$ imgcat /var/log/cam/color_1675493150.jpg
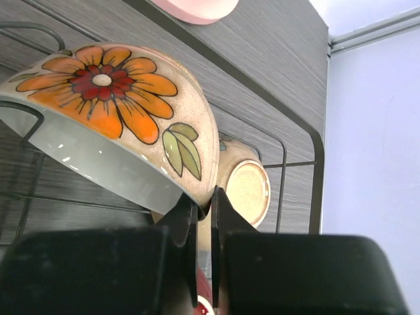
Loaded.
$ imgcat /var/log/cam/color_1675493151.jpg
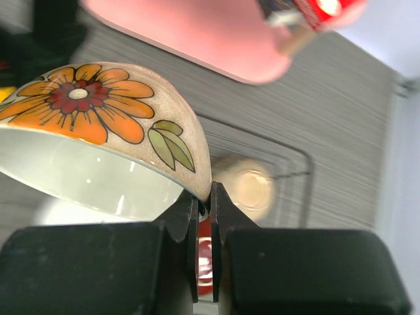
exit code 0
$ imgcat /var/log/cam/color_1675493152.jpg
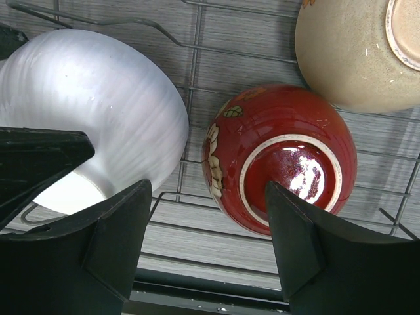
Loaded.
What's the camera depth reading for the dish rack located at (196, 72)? 0.215 m
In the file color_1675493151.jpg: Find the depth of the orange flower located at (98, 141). 0.085 m
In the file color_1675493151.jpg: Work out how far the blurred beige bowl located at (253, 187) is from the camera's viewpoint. 0.364 m
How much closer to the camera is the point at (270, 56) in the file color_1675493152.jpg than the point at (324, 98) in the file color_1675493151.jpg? 0.344 m
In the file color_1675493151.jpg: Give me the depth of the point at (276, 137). 0.492 m
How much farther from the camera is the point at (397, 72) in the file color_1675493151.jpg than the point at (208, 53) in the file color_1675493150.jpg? 0.355 m
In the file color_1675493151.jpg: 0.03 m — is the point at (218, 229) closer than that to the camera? no
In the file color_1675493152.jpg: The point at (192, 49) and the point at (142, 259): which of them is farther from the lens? the point at (142, 259)
